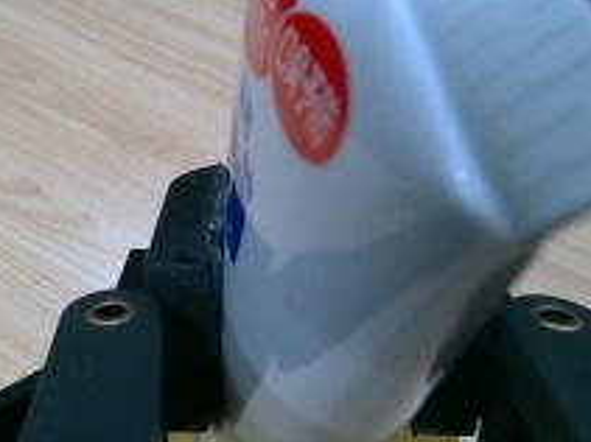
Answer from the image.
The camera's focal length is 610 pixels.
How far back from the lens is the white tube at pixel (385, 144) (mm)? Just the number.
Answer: 53
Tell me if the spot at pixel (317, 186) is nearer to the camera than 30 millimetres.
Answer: no
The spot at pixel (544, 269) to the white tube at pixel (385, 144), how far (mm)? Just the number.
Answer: 268
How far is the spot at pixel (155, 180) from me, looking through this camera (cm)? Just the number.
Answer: 31
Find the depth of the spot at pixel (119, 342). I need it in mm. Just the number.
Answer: 69
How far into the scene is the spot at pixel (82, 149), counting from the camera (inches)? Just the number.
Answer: 13
